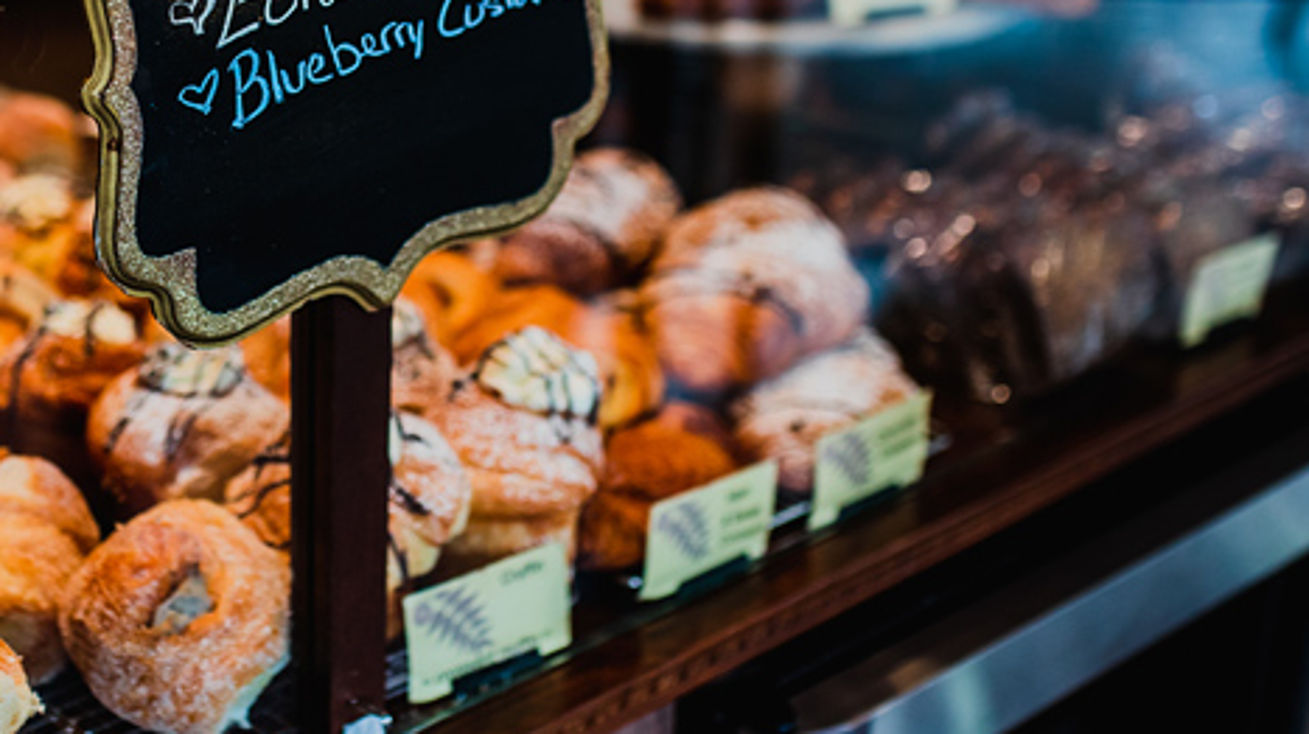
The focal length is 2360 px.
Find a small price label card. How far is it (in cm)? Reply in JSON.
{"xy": [489, 620], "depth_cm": 91.7}
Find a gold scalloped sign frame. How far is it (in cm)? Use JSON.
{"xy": [121, 21], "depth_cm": 73.2}
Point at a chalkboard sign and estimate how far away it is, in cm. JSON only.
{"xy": [340, 7], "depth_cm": 78.4}
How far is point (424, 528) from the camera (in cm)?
90.7
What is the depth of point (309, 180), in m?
0.792
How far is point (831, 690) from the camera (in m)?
1.011
